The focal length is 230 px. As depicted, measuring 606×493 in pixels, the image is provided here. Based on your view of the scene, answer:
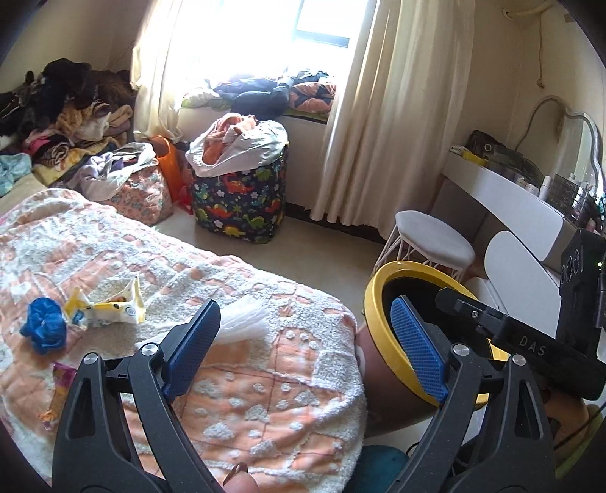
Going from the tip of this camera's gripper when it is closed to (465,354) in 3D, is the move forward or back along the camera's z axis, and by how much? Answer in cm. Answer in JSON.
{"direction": "back", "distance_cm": 7.0}

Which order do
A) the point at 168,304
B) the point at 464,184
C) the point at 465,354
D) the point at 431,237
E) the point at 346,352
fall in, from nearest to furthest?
the point at 465,354 → the point at 168,304 → the point at 346,352 → the point at 431,237 → the point at 464,184

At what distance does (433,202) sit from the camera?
1229mm

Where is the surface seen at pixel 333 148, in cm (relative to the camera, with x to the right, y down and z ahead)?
(15.4, -47.1, 110.5)

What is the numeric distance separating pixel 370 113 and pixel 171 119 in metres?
1.274

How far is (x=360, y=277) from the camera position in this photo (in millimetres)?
1178

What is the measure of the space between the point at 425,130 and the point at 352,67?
0.480 meters

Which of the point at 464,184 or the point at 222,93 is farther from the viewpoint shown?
the point at 222,93

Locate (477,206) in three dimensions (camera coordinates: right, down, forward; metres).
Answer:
(1.083, -0.216, 1.142)

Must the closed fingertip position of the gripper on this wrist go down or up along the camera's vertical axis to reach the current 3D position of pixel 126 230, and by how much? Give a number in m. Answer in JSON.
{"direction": "up", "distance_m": 0.055}

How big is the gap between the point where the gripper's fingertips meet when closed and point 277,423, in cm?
13.1

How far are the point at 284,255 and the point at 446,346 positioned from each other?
1.147 metres

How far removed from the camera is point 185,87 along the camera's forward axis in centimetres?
123.3

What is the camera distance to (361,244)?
1437mm

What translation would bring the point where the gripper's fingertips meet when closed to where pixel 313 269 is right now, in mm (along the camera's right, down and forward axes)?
(56, 105, 1031)

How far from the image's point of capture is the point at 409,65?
85.8 centimetres

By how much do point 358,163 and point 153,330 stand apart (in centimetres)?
116.0

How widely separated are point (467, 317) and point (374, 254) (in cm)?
127.5

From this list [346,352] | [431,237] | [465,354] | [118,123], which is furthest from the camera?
[118,123]

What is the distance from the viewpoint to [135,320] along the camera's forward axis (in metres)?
0.182

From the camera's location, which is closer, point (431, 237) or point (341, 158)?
point (431, 237)

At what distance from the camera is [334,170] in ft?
3.851

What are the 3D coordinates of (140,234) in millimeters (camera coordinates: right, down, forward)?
(-266, -12, 316)

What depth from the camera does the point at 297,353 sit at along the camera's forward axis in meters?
0.232

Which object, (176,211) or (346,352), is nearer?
(346,352)

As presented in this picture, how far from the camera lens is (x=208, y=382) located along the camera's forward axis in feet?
0.578

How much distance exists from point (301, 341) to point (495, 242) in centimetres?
74.8
